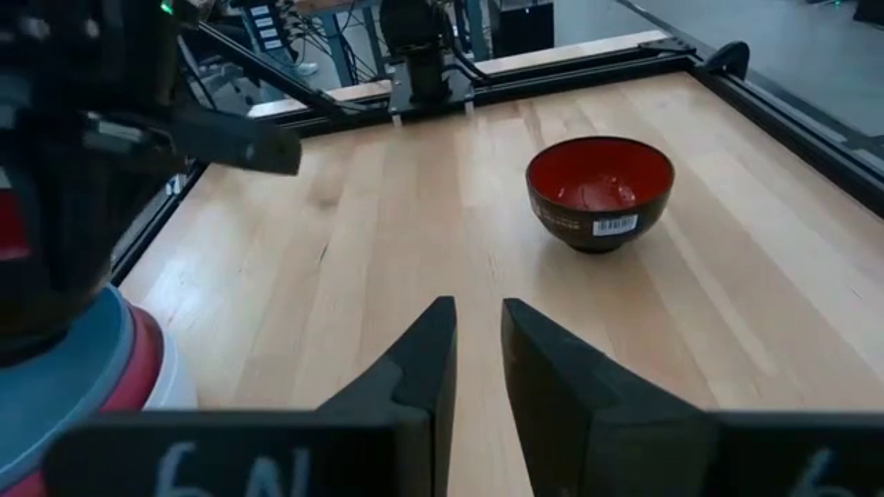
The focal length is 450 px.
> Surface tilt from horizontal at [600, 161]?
56°
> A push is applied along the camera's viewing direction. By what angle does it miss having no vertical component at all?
39°
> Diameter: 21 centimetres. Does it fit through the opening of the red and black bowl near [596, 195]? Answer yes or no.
No
